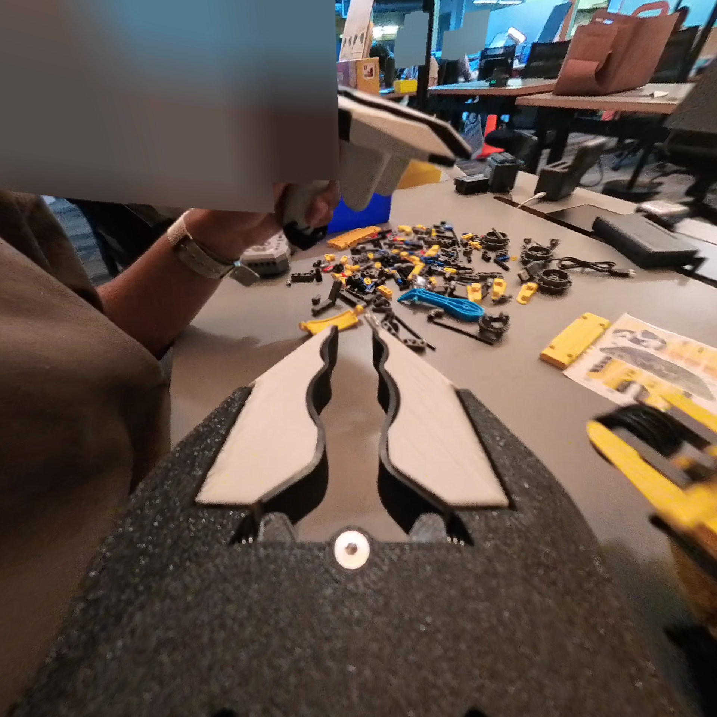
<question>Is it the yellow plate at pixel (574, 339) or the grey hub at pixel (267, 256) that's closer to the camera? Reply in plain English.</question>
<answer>The yellow plate is closest.</answer>
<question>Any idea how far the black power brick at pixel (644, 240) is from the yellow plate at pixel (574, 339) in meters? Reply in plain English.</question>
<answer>That's roughly 0.234 m.</answer>
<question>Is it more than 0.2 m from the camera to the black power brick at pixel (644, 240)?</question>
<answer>Yes.</answer>
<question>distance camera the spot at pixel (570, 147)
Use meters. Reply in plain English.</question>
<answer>3.538 m, roughly.</answer>
